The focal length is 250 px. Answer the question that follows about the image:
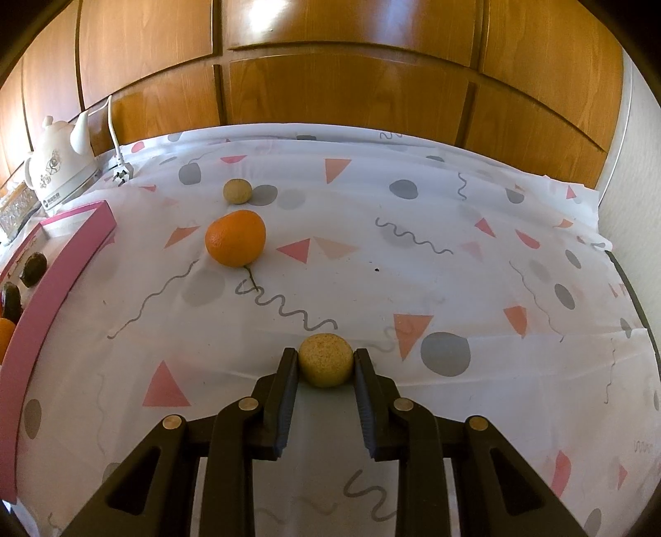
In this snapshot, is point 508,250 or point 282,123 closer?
point 508,250

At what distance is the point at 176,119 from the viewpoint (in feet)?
1.036

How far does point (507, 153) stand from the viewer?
0.301 meters

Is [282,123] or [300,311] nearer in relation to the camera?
[300,311]

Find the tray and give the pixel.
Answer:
[62,273]

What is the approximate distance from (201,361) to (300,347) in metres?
0.053

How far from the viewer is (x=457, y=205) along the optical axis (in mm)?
225

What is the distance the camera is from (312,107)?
0.309 metres

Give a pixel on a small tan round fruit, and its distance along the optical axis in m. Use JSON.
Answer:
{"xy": [325, 366], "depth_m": 0.107}

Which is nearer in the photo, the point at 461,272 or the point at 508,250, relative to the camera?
the point at 461,272

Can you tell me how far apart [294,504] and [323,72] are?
440 millimetres

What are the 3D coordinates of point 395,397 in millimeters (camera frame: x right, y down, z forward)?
(26, 39, 83)

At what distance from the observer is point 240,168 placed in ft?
0.752

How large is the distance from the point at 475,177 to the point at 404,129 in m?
0.165

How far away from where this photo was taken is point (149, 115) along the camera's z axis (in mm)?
299

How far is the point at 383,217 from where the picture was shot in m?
0.205

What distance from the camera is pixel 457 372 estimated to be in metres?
0.116

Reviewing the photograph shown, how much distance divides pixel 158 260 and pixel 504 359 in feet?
0.805

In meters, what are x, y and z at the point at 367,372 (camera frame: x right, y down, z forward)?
(0.017, 0.033, 0.096)
